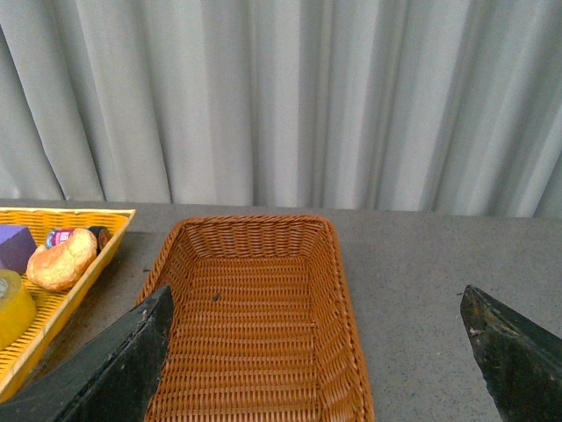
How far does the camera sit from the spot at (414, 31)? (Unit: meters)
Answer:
~0.570 m
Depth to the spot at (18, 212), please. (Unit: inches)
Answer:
~23.1 in
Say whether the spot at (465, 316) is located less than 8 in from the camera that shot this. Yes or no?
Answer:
Yes
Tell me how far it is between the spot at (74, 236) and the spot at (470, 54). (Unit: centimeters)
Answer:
~69.0 cm
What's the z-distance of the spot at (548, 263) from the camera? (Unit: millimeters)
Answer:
~561 mm
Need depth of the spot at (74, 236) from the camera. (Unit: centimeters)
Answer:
~49.8 cm
